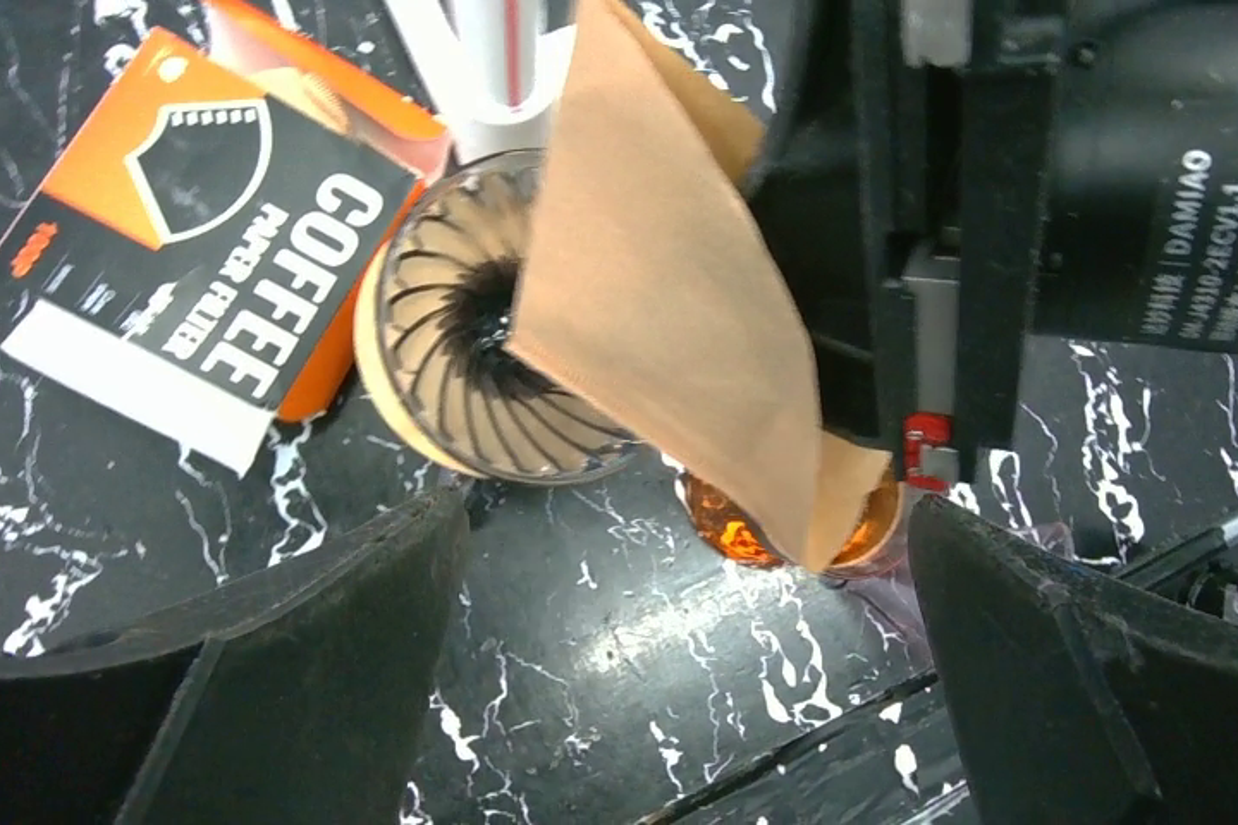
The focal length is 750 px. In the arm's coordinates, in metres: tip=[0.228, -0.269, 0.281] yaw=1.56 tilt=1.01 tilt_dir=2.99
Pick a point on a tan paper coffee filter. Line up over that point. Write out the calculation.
Tan paper coffee filter: at (657, 322)
Where the gripper would land: (587, 507)
Gap right in the image ≈ -0.002 m
Gap up in the image ≈ 0.042 m
Image right, in the arm's axes = (cos(yaw), sin(yaw)) = (cos(1.56), sin(1.56)) = (0.011, 1.000)
Image up, in the arm's axes = (-sin(yaw), cos(yaw)) = (-1.000, 0.011)
Move = gap right · image right + gap up · image up = -0.002 · (0.011, 1.000) + 0.042 · (-1.000, 0.011) = (-0.042, -0.002) m
New position = tip + move = (0.228, -0.269) + (-0.042, -0.002) = (0.186, -0.271) m
Distance to move = √((-0.042)² + (-0.002)²) = 0.042 m
Lined up already (within 0.02 m)? 0.042 ≥ 0.02, so no
